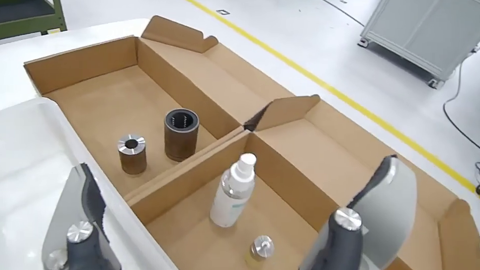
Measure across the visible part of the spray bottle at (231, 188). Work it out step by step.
Physical size ≈ 3.9 cm
Opposite edges: (218, 184), (251, 195)
Size in pixels = √((251 - 218)² + (195 - 184)²) = 35 px
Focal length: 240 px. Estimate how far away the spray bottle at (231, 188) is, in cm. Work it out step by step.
Distance = focal length · physical size / size in pixels = 240 · 3.9 / 35 = 26.7 cm
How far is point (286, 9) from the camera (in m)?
2.780
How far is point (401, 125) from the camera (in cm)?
168.4
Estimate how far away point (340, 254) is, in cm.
7.4
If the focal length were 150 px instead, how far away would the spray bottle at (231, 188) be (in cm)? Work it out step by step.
Distance = focal length · physical size / size in pixels = 150 · 3.9 / 35 = 16.7 cm
